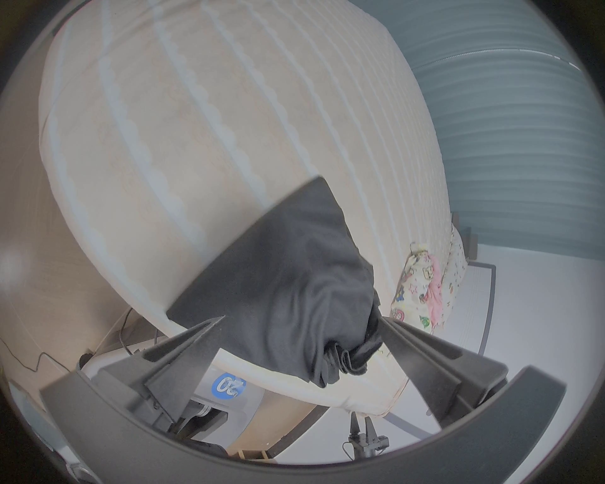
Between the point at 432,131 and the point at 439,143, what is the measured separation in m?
0.238

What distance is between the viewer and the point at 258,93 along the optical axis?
142mm

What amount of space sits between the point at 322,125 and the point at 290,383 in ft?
1.279

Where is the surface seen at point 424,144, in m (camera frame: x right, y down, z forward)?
(0.509, -0.403, 0.515)

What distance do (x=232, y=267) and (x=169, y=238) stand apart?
61mm

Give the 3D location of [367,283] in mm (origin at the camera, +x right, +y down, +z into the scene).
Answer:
(103, 65, 238)

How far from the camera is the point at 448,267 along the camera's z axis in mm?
855

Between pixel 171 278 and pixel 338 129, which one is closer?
pixel 171 278

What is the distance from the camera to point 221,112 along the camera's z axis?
0.126m

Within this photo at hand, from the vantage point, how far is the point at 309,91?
18.0 centimetres

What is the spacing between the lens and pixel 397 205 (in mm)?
349

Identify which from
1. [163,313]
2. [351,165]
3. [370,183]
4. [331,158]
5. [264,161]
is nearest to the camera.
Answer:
[163,313]

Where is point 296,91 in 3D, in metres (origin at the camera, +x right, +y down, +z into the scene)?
(-0.006, -0.200, 0.169)

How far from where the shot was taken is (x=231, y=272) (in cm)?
13.9

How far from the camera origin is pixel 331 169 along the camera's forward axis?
0.215m

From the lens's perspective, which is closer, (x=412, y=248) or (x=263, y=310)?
(x=263, y=310)

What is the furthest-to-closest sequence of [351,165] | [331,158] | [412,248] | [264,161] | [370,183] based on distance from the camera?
[412,248] > [370,183] > [351,165] > [331,158] > [264,161]

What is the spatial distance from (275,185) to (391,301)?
1.322ft

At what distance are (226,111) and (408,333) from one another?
22.5cm

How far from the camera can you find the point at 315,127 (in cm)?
19.2

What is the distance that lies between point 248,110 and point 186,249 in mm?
153

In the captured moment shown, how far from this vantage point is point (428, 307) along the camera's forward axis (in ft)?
1.113

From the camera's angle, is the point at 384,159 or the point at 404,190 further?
the point at 404,190
